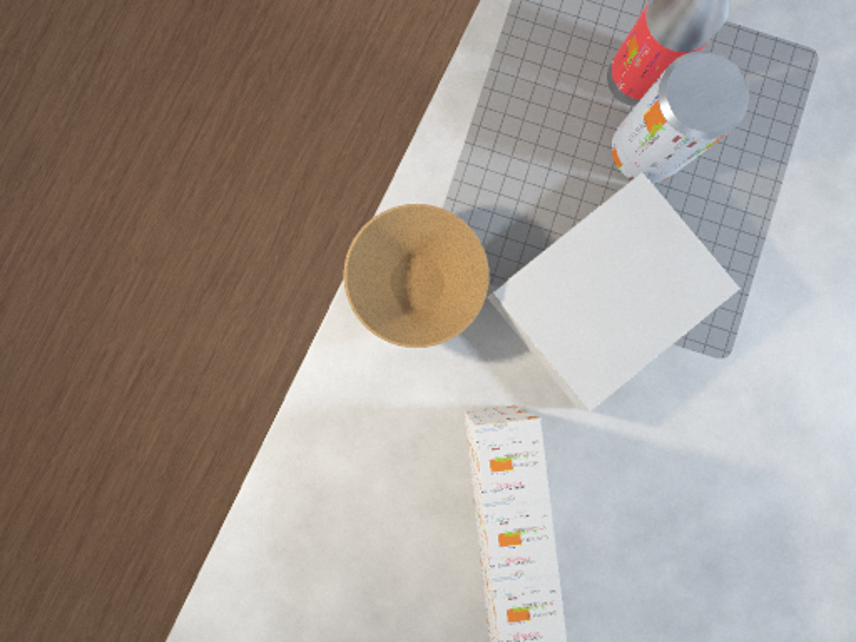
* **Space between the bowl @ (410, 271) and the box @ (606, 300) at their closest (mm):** 11 mm
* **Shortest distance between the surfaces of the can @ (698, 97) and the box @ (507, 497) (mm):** 230 mm
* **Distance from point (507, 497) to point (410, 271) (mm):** 221 mm
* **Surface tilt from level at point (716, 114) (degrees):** 0 deg
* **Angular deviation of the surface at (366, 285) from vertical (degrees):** 34 deg
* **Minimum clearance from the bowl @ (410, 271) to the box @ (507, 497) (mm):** 63 mm
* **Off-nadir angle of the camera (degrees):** 3 deg
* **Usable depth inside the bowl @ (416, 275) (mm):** 49 mm
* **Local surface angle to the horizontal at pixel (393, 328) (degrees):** 56 deg
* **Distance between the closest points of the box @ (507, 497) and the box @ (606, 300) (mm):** 41 mm
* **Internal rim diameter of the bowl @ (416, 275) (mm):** 114 mm
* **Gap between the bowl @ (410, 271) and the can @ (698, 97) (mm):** 151 mm
